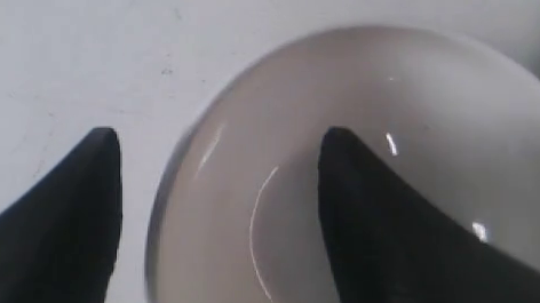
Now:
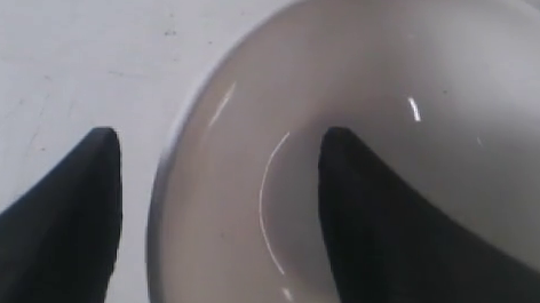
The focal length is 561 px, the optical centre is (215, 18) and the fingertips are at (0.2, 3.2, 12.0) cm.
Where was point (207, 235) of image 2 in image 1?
[199, 259]
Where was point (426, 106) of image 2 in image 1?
[403, 142]
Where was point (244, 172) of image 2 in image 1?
[235, 203]
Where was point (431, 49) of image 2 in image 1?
[408, 89]
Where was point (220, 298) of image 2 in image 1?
out of view
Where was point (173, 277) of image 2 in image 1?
[167, 293]
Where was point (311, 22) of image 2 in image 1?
[301, 62]
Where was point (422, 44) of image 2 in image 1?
[400, 83]
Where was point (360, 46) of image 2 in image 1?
[344, 85]
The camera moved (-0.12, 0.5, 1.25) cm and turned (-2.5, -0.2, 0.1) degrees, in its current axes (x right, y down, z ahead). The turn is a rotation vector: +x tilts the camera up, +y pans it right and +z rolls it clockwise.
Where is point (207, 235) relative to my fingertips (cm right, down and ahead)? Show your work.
Same point in image 1: (199, 259)
Lens distortion: small
Corrected for the turn = (199, 259) rotated by (2.5, 0.2, -0.1) degrees = (202, 231)
Disparity in x = 202 − 207 = -5 px, too small to triangulate
Depth by eye ≈ 13.5 cm
Right of the camera = (x − centre x) × depth / focal length = (207 − 215) × 13.5 / 561 = -0.2 cm
Down from the camera = (y − centre y) × depth / focal length = (235 − 18) × 13.5 / 561 = 5.2 cm
From the fingertips = (right, down, depth) − fingertips = (-0.2, 5.2, 13.5) − (0.2, 3.2, 12.0) = (-0.4, 2.0, 1.5) cm
Between the fingers? no
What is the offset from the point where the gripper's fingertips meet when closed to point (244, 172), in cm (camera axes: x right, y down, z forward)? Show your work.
Same point in image 1: (235, 203)
Lens distortion: small
Corrected for the turn = (235, 203) rotated by (2.5, 0.2, -0.1) degrees = (237, 176)
Disparity in x = 237 − 244 = -7 px, too small to triangulate
Depth by eye ≈ 15.6 cm
Right of the camera = (x − centre x) × depth / focal length = (244 − 215) × 15.6 / 561 = 0.8 cm
Down from the camera = (y − centre y) × depth / focal length = (172 − 18) × 15.6 / 561 = 4.3 cm
From the fingertips = (right, down, depth) − fingertips = (0.8, 4.3, 15.6) − (0.2, 3.2, 12.0) = (0.6, 1.1, 3.6) cm
Between the fingers? no
